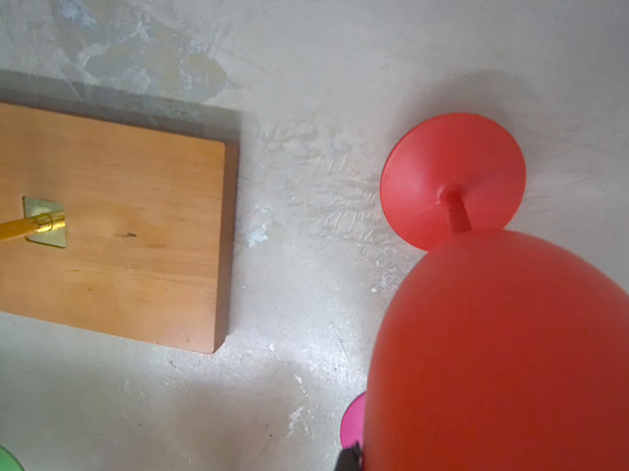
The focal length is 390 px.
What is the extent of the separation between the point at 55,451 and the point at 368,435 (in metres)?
0.334

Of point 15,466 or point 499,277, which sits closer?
point 499,277

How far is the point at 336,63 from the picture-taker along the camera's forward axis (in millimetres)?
214

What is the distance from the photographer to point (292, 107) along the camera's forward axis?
0.736 feet

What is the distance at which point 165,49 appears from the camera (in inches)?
9.16

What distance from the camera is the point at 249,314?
0.257 metres

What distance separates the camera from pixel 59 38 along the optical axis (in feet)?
0.801

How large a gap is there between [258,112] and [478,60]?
12.2 centimetres

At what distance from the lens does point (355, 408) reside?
0.256 metres

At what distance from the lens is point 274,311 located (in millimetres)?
253

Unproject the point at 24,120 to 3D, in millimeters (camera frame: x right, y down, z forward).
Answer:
(-156, -58, 236)

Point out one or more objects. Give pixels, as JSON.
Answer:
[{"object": "red wine glass", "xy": [561, 392]}]

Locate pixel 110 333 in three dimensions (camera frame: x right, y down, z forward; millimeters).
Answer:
(-125, 58, 256)

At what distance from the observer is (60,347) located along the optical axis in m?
0.293

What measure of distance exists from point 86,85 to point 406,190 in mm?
194

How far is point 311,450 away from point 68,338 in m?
0.184

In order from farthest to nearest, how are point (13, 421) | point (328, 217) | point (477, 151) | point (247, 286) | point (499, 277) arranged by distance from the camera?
1. point (13, 421)
2. point (247, 286)
3. point (328, 217)
4. point (477, 151)
5. point (499, 277)

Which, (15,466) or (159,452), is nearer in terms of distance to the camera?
(159,452)
